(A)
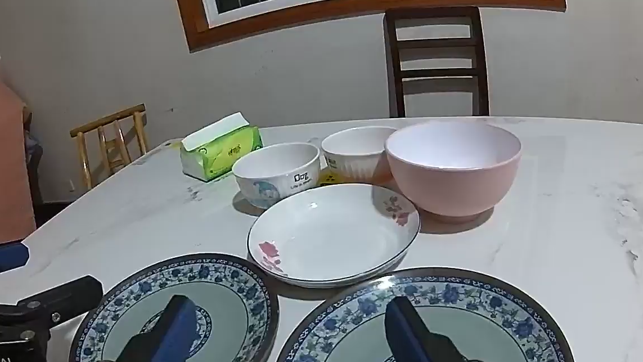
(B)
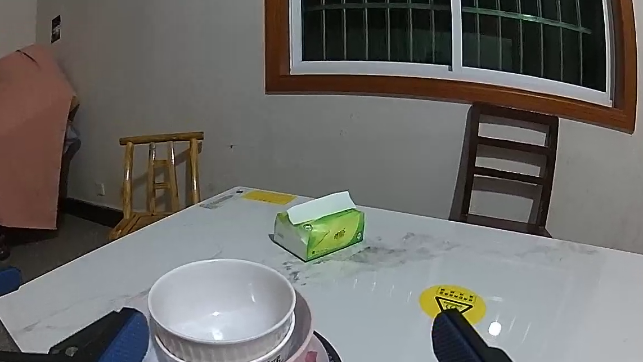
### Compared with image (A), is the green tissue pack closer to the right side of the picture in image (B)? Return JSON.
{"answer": "yes"}

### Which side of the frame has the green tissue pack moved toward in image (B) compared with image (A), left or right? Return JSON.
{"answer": "right"}

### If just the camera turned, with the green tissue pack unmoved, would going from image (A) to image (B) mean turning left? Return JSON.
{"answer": "yes"}

